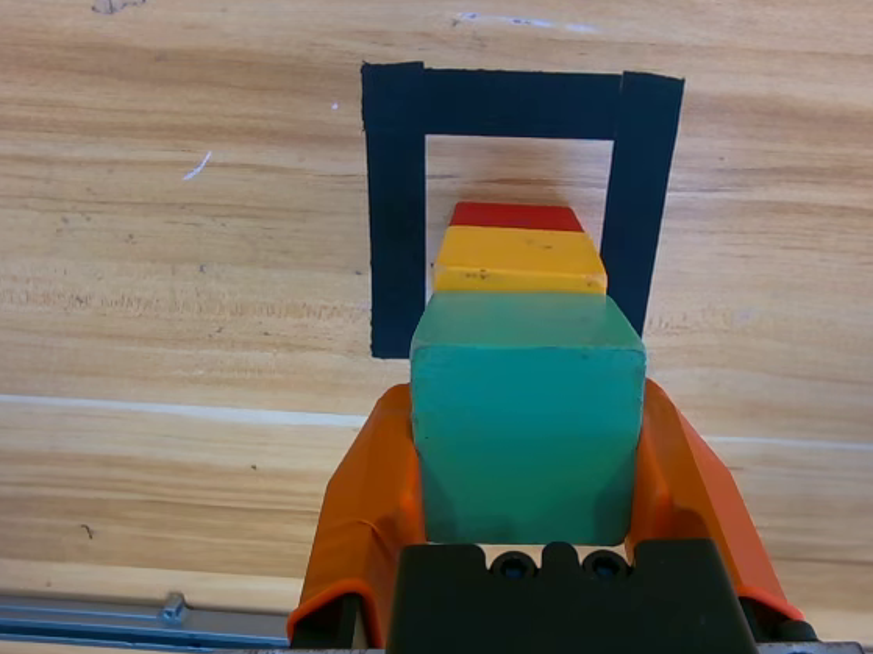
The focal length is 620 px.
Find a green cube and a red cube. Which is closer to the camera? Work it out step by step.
Green cube: at (527, 433), depth ≈ 11.4 cm
Red cube: at (516, 217), depth ≈ 18.9 cm
Comparison: 11.4 < 18.9
Closer: green cube
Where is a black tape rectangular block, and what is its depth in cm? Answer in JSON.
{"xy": [395, 222], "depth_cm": 21.7}
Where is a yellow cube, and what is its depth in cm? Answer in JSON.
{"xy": [520, 258], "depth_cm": 14.9}
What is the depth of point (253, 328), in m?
0.237
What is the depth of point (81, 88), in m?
0.202
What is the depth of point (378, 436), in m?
0.118
